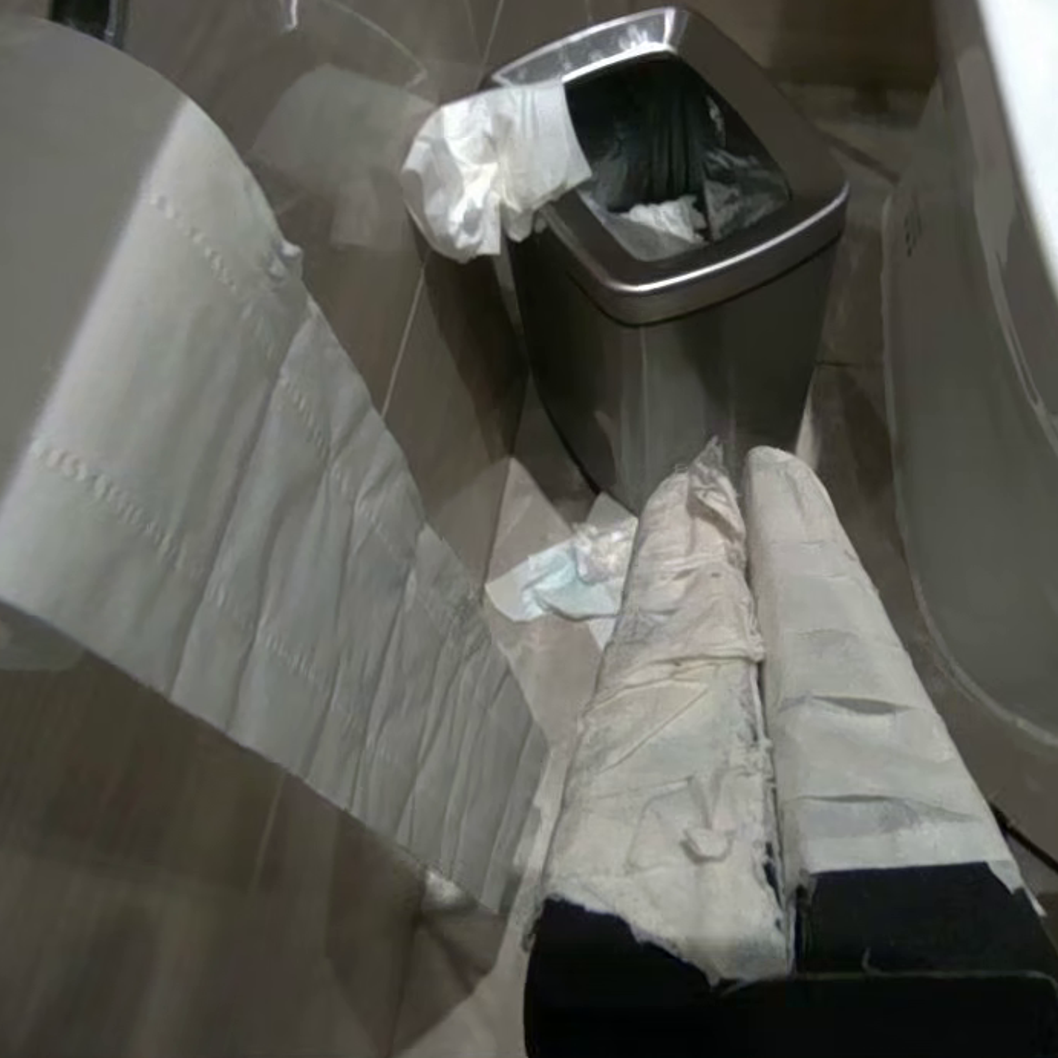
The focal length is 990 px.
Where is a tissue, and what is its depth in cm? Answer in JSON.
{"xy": [492, 164], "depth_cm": 60.8}
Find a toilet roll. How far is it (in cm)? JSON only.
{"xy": [35, 409], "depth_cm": 16.0}
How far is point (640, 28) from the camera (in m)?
0.672
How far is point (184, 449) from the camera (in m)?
0.193
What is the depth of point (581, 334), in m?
0.648
